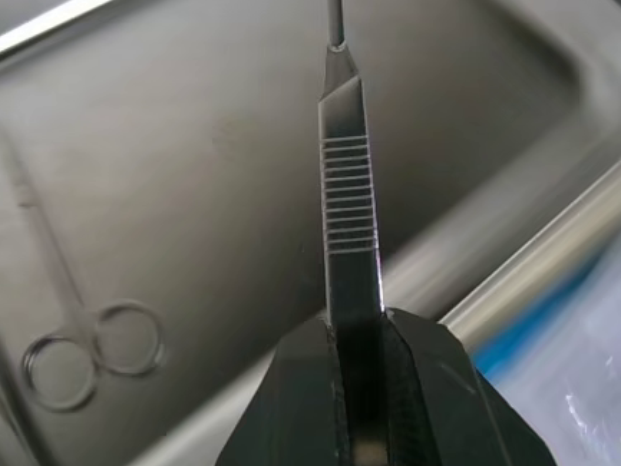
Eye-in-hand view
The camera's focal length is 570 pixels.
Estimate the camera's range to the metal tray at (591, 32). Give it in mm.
~255 millimeters.
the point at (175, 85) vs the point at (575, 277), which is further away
The point at (175, 85).
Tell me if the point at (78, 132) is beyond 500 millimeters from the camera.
No.
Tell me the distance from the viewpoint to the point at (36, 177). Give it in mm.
~210 millimeters.
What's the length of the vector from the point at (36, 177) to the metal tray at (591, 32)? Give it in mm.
~241 millimeters.
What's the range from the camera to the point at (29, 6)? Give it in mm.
~245 millimeters.
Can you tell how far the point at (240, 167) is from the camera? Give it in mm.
~219 millimeters.
